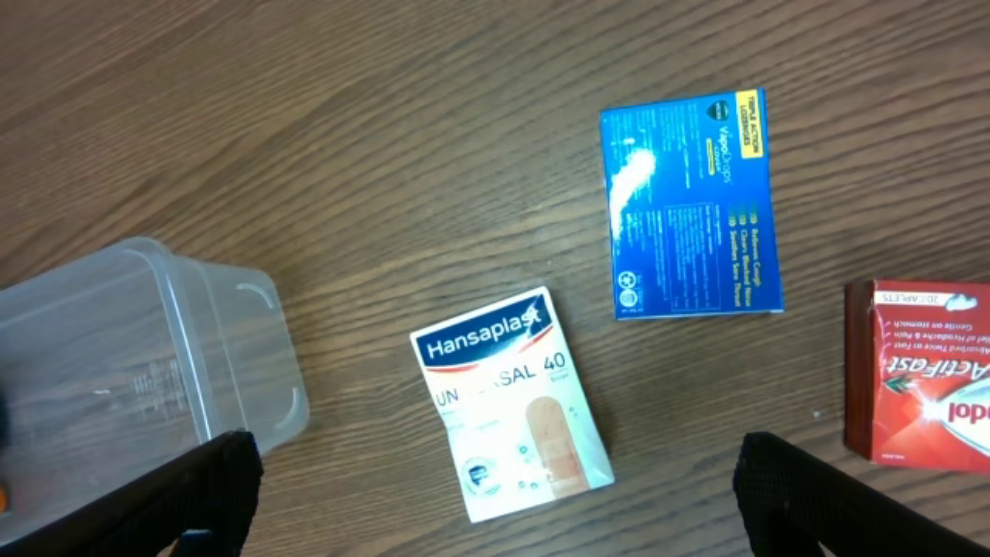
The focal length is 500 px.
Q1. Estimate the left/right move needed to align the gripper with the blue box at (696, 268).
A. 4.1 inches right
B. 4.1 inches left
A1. A

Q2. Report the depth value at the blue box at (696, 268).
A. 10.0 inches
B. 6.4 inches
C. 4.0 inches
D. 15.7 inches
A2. A

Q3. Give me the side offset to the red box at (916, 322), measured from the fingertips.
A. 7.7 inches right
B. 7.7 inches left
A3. A

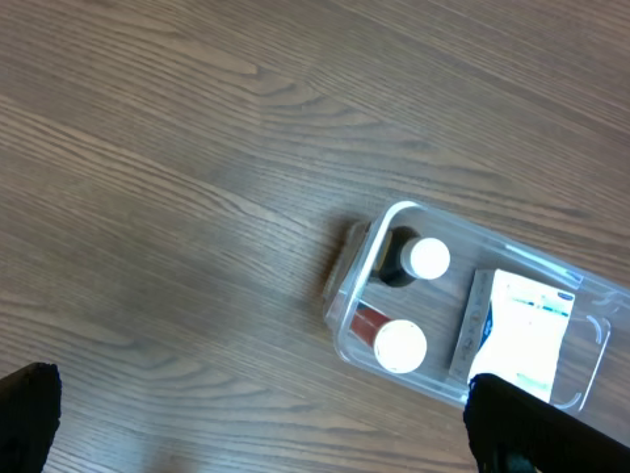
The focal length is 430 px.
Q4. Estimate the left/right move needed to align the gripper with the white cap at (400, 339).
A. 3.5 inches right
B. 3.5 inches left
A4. A

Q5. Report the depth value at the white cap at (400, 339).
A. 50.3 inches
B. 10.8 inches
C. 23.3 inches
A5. B

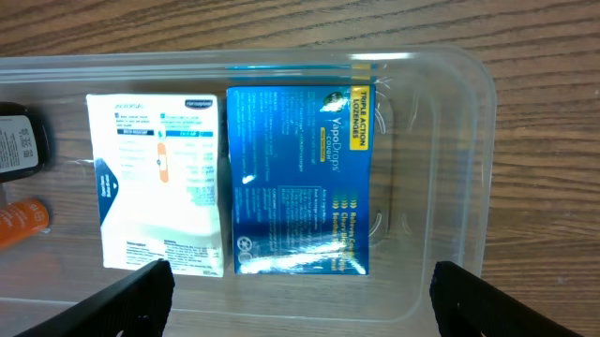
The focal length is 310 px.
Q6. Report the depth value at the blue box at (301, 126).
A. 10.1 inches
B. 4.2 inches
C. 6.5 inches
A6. C

